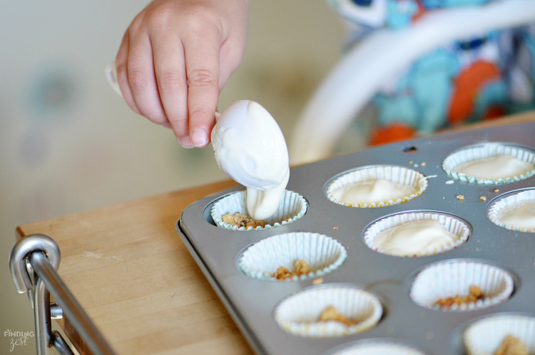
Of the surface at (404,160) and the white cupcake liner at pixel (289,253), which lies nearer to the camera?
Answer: the white cupcake liner at pixel (289,253)
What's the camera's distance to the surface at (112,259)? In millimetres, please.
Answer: 391mm
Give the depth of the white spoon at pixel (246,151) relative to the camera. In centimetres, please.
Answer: 36.6cm
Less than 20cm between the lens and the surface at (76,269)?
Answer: no
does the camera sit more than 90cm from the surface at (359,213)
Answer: no
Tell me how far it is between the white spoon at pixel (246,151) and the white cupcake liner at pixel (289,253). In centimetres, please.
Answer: 5.2cm
